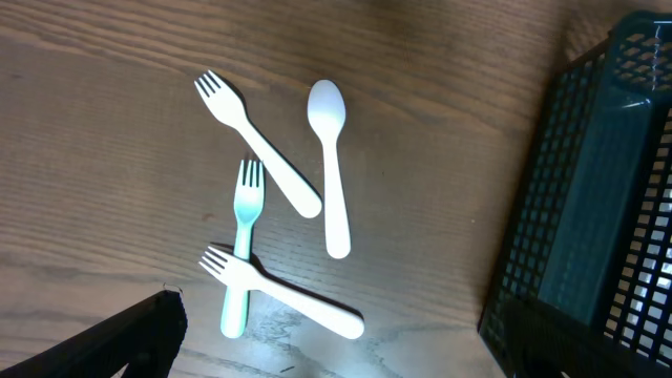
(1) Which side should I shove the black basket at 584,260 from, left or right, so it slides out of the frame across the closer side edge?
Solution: Left.
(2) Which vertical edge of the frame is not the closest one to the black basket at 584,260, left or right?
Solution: Left.
